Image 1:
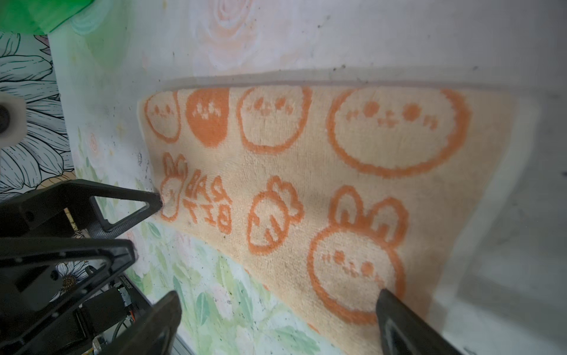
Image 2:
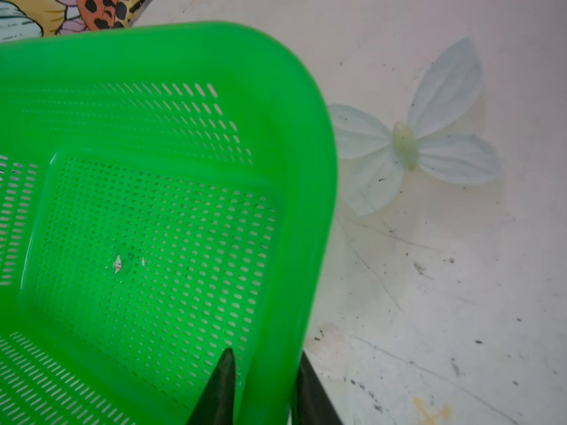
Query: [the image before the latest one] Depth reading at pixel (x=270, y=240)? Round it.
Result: 0.14 m
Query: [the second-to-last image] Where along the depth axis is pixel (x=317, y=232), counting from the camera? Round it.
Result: 0.12 m
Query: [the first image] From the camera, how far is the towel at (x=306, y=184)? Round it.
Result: 0.12 m
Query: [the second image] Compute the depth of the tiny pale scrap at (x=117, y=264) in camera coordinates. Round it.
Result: 0.21 m
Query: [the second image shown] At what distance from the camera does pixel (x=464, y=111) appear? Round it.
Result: 0.16 m
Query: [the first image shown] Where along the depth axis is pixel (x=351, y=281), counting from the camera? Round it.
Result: 0.11 m
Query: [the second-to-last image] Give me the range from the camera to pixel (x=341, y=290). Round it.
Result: 0.12 m
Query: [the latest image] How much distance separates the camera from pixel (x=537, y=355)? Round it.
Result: 0.13 m
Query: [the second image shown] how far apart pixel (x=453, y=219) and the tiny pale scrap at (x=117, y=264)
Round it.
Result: 0.27 m
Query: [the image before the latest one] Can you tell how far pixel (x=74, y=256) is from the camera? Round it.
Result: 0.11 m
